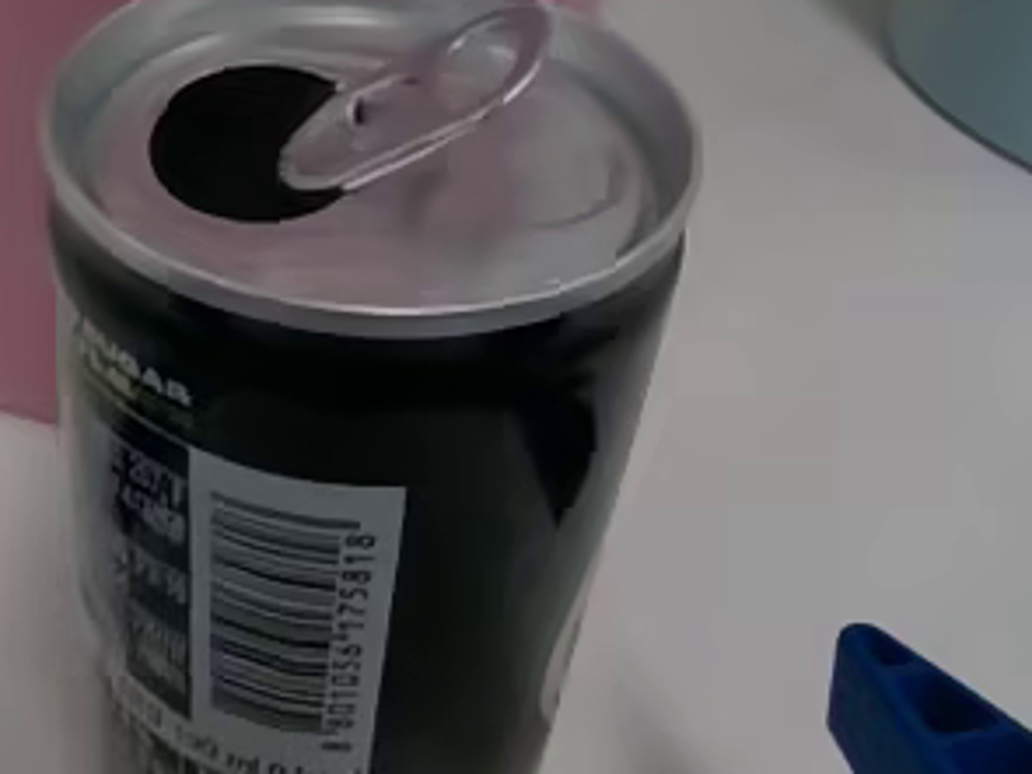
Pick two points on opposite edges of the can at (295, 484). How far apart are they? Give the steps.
Real span: about 4.7 cm
Opposite edges: (75, 502), (622, 459)
Span in the image = sqrt((622 - 75)^2 + (502 - 459)^2) = 549 px
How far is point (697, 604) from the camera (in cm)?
20.5
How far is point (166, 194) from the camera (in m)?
0.105
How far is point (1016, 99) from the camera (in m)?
0.302
